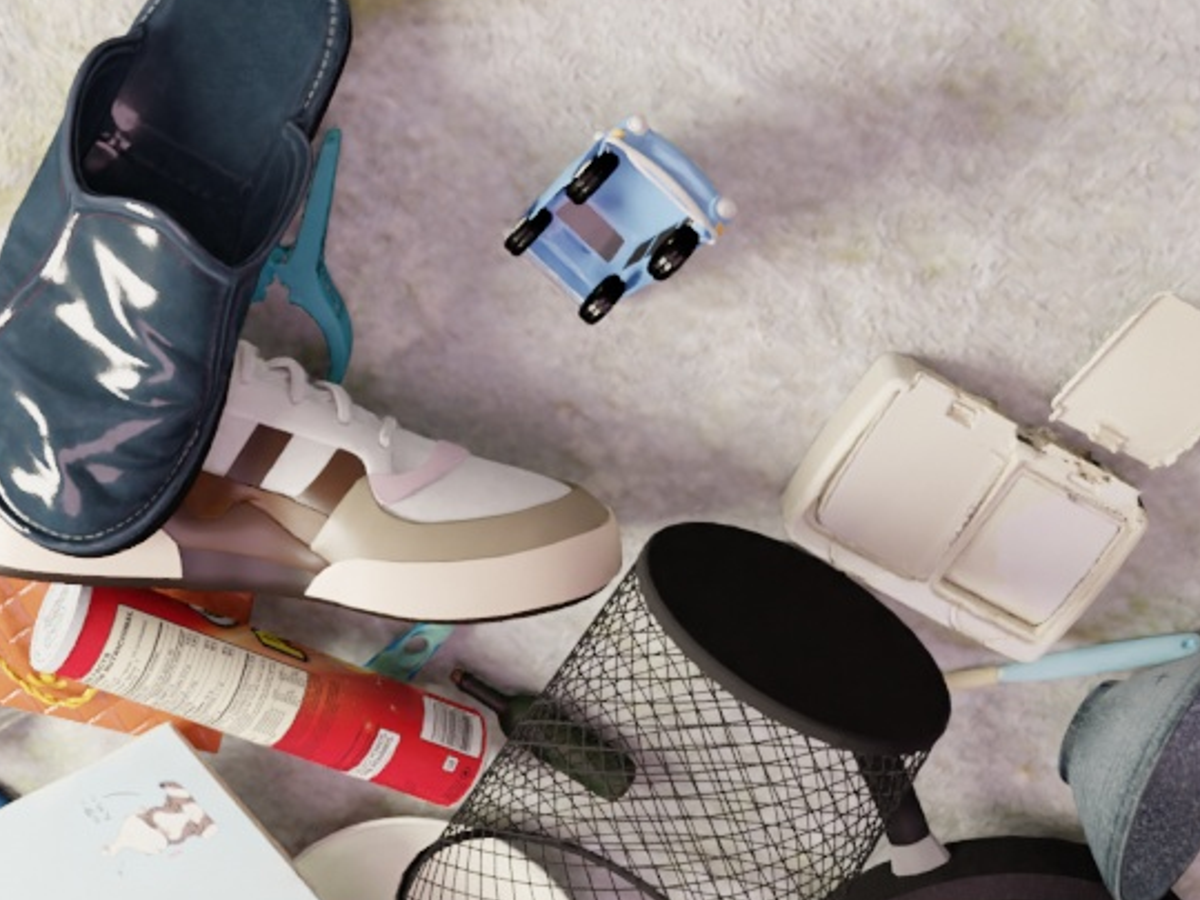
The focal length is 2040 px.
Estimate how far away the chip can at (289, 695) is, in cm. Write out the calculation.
Edge pixels: (37, 611), (484, 765)
Physical size across the view ~ 21.8 cm
Apparent size = sqrt((484 - 37)**2 + (765 - 611)**2) = 473 px
Distance from the camera = focal length * physical size / apparent size = 2040 * 21.8 / 473 = 94.0 cm
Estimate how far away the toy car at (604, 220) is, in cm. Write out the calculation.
Edge pixels: (688, 156), (562, 287)
Physical size across the view ~ 7.3 cm
Apparent size = sqrt((688 - 562)**2 + (287 - 156)**2) = 182 px
Distance from the camera = focal length * physical size / apparent size = 2040 * 7.3 / 182 = 81.8 cm
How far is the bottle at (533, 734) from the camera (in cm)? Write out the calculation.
Edge pixels: (452, 676), (632, 784)
Physical size across the view ~ 10.3 cm
Apparent size = sqrt((632 - 452)**2 + (784 - 676)**2) = 210 px
Distance from the camera = focal length * physical size / apparent size = 2040 * 10.3 / 210 = 100.1 cm
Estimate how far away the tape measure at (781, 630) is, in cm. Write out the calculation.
Edge pixels: (702, 630), (860, 630)
Physical size across the view ~ 7.4 cm
Apparent size = 860 - 702 = 158 px
Distance from the camera = focal length * physical size / apparent size = 2040 * 7.4 / 158 = 95.5 cm
